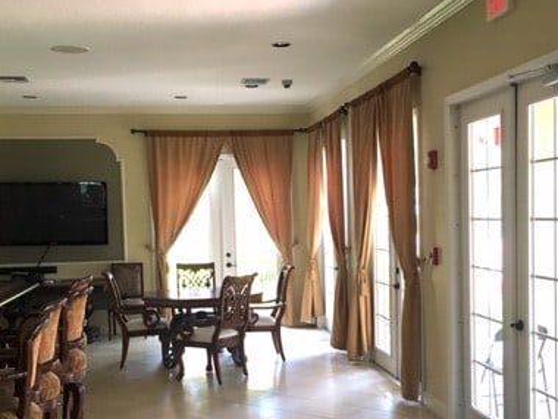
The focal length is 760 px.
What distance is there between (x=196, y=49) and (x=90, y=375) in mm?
3279

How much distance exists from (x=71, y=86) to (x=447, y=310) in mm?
4801

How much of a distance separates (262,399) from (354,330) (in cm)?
169

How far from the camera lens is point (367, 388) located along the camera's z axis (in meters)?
6.44

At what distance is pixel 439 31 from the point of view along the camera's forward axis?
214 inches

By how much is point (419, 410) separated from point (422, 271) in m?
1.07

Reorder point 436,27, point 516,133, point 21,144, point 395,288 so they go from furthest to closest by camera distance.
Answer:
point 21,144
point 395,288
point 436,27
point 516,133

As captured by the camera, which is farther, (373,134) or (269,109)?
(269,109)

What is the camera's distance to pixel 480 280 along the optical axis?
16.2 feet

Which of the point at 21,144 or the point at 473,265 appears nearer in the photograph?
the point at 473,265

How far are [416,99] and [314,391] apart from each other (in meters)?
2.56

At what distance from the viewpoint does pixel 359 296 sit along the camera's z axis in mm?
7416

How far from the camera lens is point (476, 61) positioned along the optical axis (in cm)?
482

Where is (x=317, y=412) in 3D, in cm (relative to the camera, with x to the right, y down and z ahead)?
(30, 155, 571)

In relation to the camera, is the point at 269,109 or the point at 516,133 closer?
the point at 516,133

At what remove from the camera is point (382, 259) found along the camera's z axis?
7.25m

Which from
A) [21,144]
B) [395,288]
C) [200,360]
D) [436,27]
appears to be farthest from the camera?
[21,144]

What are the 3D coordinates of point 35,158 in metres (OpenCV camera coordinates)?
(-3.04, -0.64, 9.54)

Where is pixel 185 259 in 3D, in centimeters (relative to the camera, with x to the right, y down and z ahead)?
(-123, 66, 998)

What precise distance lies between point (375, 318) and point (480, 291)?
2.64 m

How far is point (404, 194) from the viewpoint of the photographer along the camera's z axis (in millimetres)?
5908

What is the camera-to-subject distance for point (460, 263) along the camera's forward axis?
17.2ft

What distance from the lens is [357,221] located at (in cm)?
738
